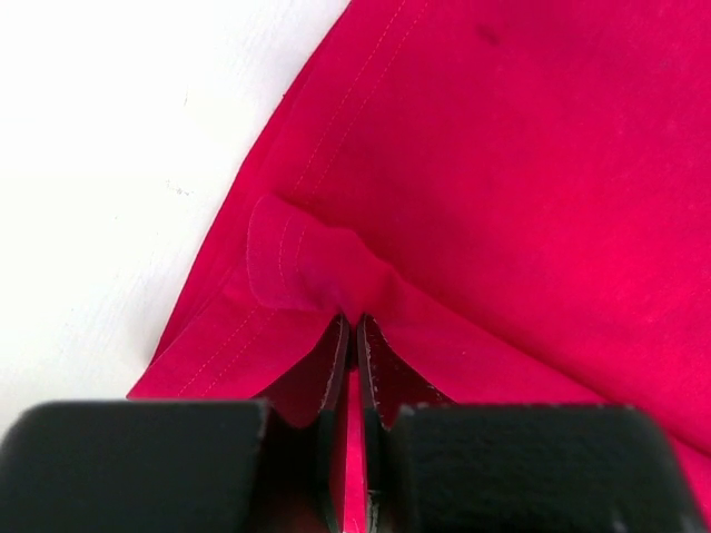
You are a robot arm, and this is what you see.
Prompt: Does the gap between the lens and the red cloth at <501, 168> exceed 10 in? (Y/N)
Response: N.

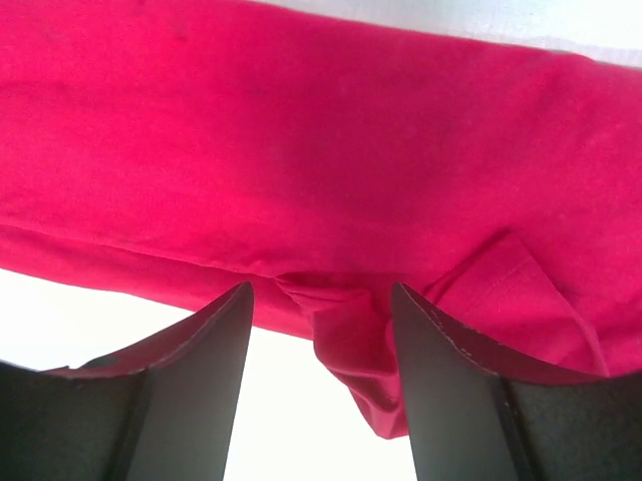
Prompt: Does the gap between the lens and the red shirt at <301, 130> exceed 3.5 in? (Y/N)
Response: Y.

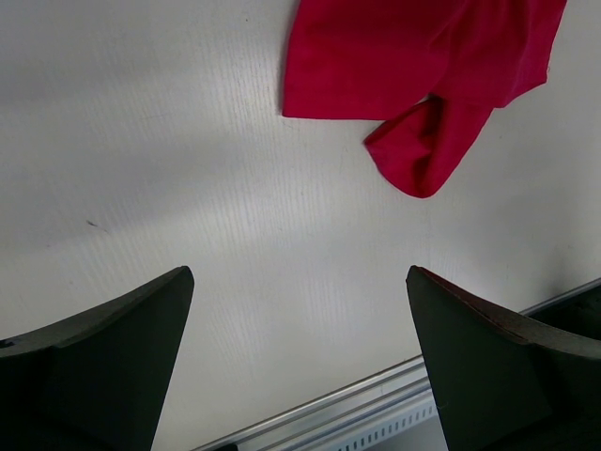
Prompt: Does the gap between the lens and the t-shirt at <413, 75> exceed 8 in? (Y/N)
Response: Y.

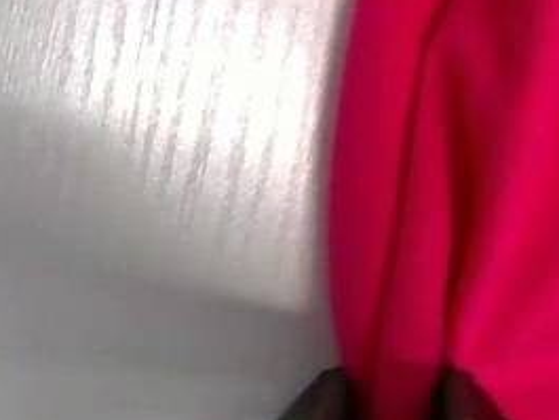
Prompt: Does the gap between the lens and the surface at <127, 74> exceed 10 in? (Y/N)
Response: N.

